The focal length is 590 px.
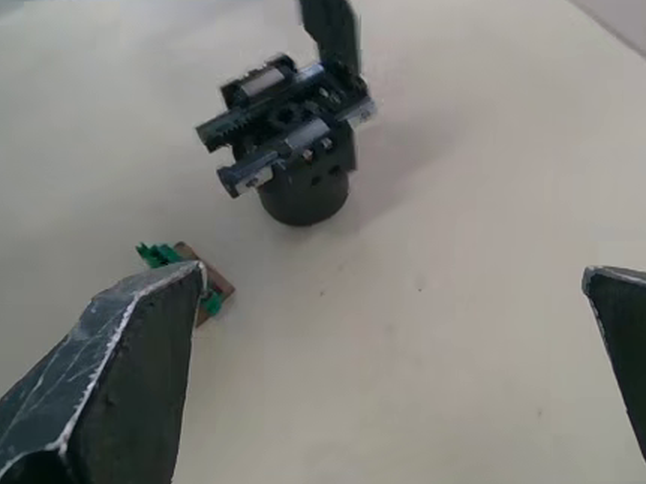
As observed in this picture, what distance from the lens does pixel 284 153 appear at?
0.248 meters

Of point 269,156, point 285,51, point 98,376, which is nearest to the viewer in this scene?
point 98,376

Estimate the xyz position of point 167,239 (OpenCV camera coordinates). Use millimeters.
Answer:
(-76, -2, 296)

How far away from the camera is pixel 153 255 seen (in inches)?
11.04

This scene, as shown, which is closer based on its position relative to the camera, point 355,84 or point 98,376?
point 98,376

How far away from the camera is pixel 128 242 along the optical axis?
0.298 metres

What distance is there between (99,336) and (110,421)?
0.010m

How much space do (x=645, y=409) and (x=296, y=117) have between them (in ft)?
0.649

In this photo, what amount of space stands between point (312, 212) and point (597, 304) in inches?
7.66

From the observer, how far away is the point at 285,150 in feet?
0.815

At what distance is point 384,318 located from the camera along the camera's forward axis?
0.264 metres

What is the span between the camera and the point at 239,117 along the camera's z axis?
25.3 centimetres

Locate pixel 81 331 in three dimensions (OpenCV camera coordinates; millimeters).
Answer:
(-29, 11, 73)

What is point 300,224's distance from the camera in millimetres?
290

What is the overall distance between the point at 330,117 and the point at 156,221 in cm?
10.9

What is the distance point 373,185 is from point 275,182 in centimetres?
6.2

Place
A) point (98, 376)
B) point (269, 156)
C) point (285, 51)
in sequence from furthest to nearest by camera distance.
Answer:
point (285, 51) → point (269, 156) → point (98, 376)

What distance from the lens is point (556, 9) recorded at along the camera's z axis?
0.347 metres

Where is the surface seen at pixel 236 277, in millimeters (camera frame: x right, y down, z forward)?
(-40, 17, 282)

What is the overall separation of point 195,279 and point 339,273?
0.177m

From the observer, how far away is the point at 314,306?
0.271 meters

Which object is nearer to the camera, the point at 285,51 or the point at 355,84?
the point at 355,84
